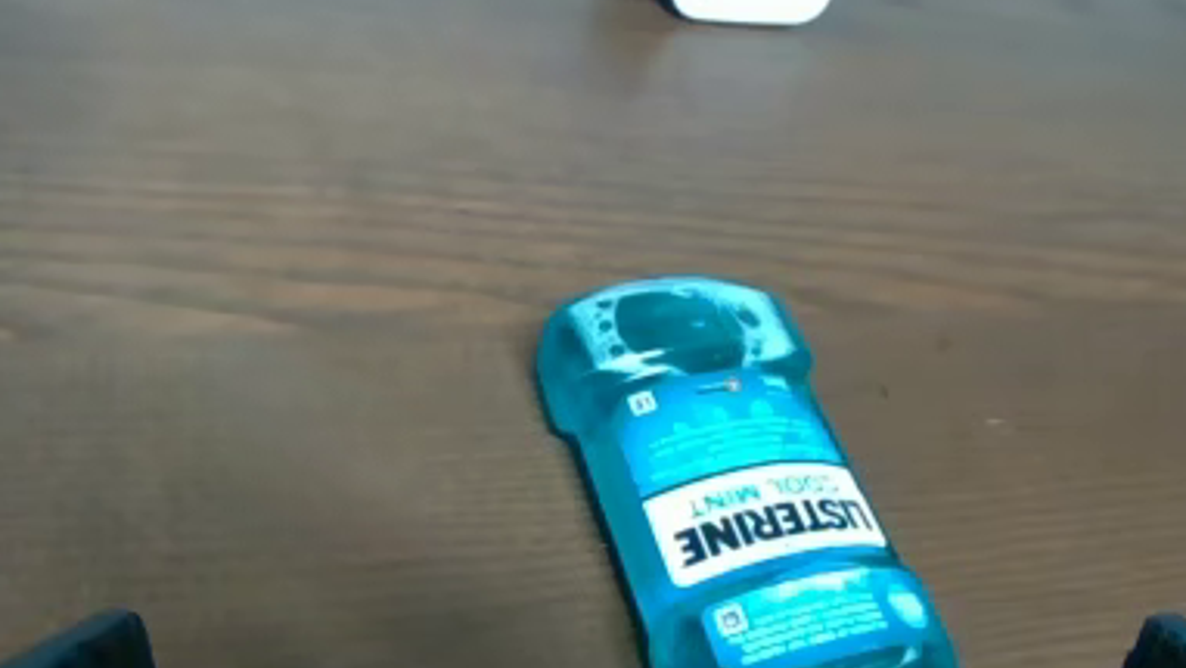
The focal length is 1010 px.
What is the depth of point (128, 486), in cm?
24.8
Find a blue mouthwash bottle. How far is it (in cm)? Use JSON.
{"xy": [799, 647], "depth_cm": 21.2}
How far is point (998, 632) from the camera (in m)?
0.273
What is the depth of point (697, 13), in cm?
48.8
